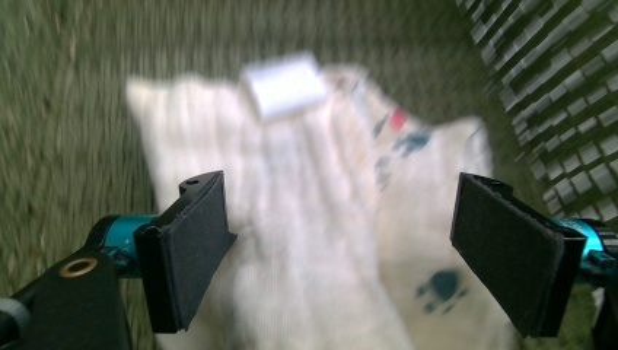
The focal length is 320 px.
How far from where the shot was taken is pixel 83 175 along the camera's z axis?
15.0cm

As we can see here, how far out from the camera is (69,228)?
14.0 centimetres

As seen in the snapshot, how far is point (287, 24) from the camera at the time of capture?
200 mm

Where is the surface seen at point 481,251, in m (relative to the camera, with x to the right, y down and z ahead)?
(0.049, 0.022, 0.089)

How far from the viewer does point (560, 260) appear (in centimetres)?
6.3

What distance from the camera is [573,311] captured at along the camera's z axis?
151 mm

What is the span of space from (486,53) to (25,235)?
281mm

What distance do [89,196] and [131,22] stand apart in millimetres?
108

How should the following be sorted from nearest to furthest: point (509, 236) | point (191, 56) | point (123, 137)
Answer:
point (509, 236)
point (123, 137)
point (191, 56)

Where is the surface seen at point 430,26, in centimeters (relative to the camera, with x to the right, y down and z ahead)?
(8.4, -10.3, 21.9)

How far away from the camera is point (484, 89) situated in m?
0.204

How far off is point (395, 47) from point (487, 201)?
15.1 cm

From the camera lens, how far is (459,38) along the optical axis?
21.9 cm

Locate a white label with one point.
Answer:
(283, 85)

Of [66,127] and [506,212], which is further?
[66,127]

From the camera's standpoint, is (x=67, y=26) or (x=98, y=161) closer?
(x=98, y=161)

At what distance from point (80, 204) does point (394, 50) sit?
0.644 ft

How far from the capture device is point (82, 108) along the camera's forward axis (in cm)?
16.2

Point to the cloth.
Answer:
(305, 219)
